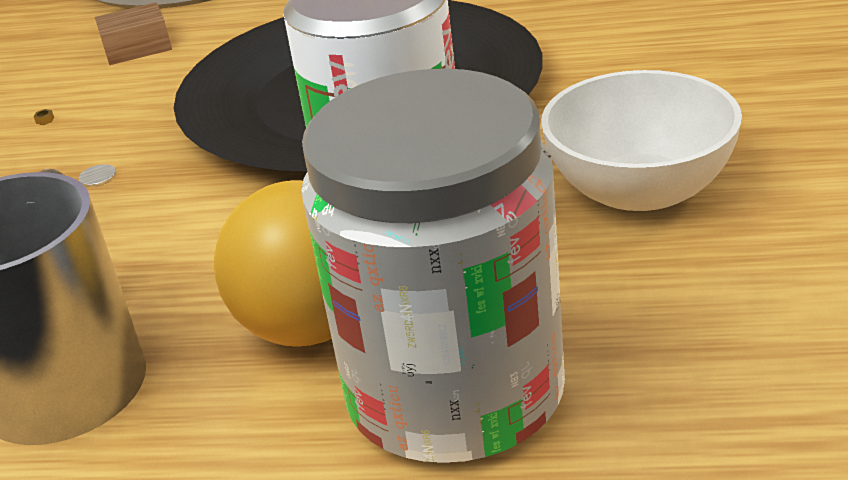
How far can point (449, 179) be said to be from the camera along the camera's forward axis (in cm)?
33.2

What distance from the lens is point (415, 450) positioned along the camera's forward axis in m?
0.392

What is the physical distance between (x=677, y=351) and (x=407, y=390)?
11.9cm

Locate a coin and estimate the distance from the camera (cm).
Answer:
(97, 175), 59.5 cm

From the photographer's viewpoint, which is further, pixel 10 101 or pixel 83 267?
pixel 10 101

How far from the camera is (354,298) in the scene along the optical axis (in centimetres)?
36.2

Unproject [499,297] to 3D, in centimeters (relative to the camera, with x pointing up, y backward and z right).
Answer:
(-1.8, -35.7, 2.4)

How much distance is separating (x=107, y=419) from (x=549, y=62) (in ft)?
1.096

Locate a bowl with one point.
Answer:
(641, 135)

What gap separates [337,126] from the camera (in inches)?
14.35

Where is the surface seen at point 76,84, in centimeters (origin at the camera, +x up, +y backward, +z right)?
(9.6, -69.5, -21.6)

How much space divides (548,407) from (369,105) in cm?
12.5

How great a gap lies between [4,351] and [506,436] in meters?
0.183

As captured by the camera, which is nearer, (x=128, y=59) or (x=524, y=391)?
(x=524, y=391)

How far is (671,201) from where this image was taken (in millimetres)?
494

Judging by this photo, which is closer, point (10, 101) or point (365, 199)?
point (365, 199)

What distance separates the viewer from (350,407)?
40.9 centimetres

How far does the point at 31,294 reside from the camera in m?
0.396

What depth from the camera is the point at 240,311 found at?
1.424 feet
